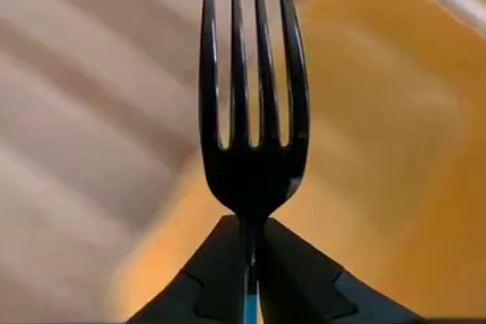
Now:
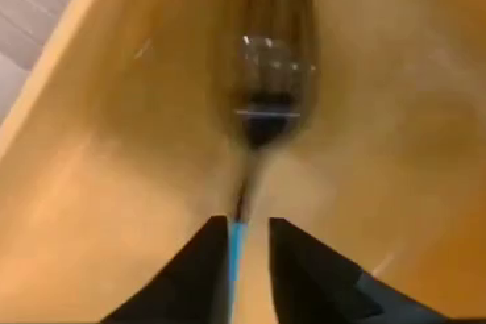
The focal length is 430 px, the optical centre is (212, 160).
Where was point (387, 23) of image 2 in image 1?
[389, 60]
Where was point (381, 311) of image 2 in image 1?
on the gripper
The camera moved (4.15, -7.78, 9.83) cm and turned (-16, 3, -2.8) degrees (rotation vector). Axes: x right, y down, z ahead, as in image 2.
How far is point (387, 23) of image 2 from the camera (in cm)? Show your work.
Same point in image 1: (389, 60)
Lens distortion: small
Corrected for the turn = (389, 60) rotated by (16, -3, 2.8) degrees = (389, -66)
Shift in y = -66 - 23 = -89 px
Pixels from centre = -66 - 160 = -226 px
Depth = (focal length · move down - pixels from centre · move ahead) / shift = (430 · (-7.78) - (-226) · 9.83) / (-89) = (-3345.4 - (-2221.58)) / (-89) = -1123.82 / (-89) = 12.6 cm
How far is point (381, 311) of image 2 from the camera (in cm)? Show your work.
Same point in image 1: it moves with the camera, so can't triangulate
Depth by eye ≈ 6.1 cm
